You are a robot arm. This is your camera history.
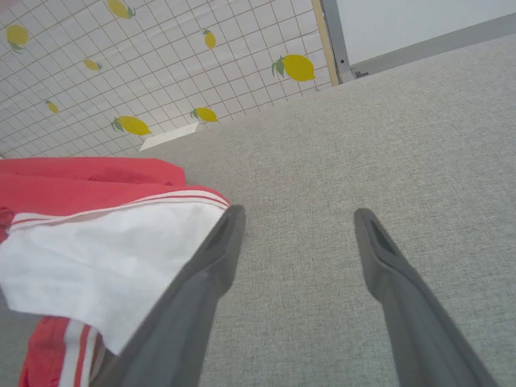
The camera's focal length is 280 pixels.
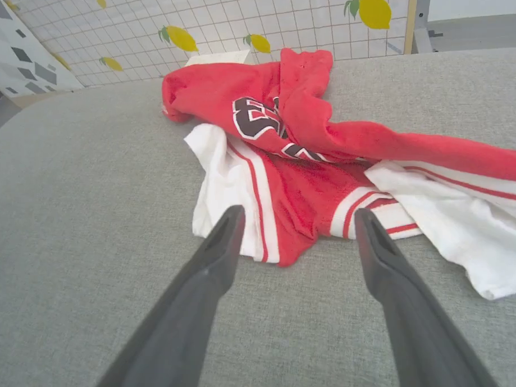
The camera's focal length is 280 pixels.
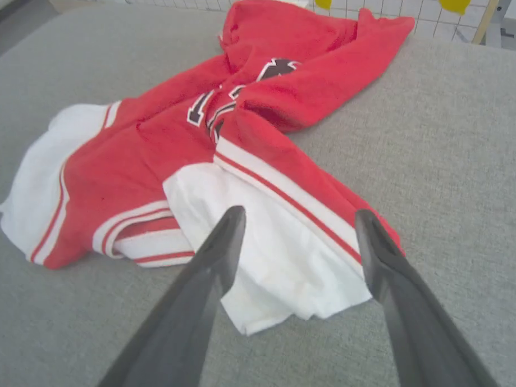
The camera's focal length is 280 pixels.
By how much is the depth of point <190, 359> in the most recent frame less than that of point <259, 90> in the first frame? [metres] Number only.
0.784
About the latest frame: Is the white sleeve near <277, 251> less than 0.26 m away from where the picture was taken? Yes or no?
Yes
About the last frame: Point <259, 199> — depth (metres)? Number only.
0.190
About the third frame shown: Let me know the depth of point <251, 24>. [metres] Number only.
0.276
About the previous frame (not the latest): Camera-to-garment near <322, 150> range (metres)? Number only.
0.206
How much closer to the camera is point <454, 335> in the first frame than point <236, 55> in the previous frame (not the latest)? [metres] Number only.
0.795
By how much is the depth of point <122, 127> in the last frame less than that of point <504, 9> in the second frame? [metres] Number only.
0.456
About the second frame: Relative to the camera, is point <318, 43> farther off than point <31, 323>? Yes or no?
Yes
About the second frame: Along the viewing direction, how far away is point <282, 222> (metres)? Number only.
0.201
